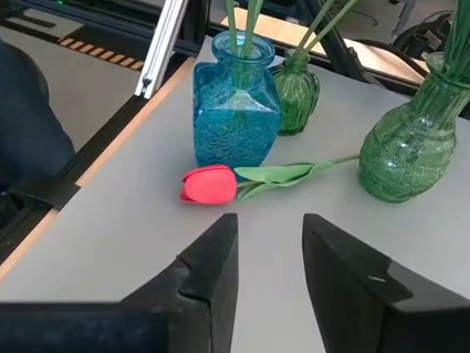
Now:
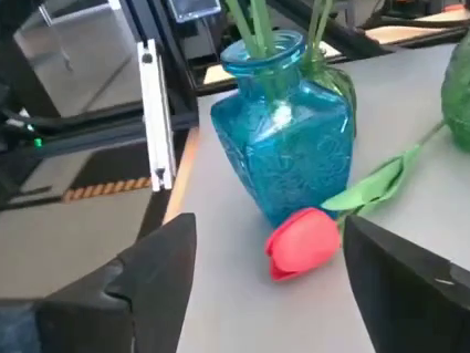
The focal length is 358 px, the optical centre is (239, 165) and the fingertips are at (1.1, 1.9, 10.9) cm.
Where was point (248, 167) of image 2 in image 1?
[195, 121]
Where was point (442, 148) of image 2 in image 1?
[346, 174]
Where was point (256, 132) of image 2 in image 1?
[211, 102]
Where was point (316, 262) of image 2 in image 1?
[212, 202]
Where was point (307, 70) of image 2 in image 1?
[288, 68]
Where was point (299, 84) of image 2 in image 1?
[259, 83]
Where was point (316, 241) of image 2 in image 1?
[218, 188]
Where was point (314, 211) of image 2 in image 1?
[227, 170]
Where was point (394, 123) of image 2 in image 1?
[331, 137]
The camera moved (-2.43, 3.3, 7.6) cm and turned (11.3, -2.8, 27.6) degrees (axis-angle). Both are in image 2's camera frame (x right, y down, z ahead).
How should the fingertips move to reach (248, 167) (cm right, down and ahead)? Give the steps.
Match in image 1: (195, 121)
Lens distortion: small
With the camera's turn undone = (195, 121) rotated by (-11.3, 2.8, -27.6) degrees = (213, 210)
Parallax in y = 210 - 167 = 43 px
Pixels from centre = 210 - 165 = 45 px
Depth = (focal length * move down - pixels from centre * move ahead) / parallax = (358 * 3.3 - 45 * 7.6) / 43 = (1181.4 - 342) / 43 = 839.4 / 43 = 19.5 cm
Right of the camera = (x - centre x) * depth / focal length = (248 - 239) * 19.5 / 358 = 0.5 cm
Down from the camera = (y - centre y) * depth / focal length = (167 - 165) * 19.5 / 358 = 0.1 cm
From the fingertips = (right, down, depth) - fingertips = (0.5, 0.1, 19.5) - (1.1, 1.9, 10.9) = (-0.6, -1.8, 8.6) cm
Between the fingers? no
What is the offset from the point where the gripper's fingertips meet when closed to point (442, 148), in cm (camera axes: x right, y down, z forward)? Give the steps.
Match in image 1: (346, 174)
Lens distortion: small
With the camera's turn undone = (346, 174) rotated by (-11.3, 2.8, -27.6) degrees = (375, 187)
Parallax in x = 375 - 442 = -67 px
Pixels from centre = 375 - 239 = 136 px
Depth = (focal length * move right - pixels from centre * move ahead) / parallax = (358 * (-2.43) - 136 * 7.6) / (-67) = (-869.94 - 1033.6) / (-67) = -1903.54 / (-67) = 28.4 cm
Right of the camera ~ 16.3 cm
Down from the camera ~ -1.4 cm
From the fingertips = (right, down, depth) - fingertips = (16.3, -1.4, 28.4) - (1.1, 1.9, 10.9) = (15.2, -3.3, 17.5) cm
Between the fingers? no
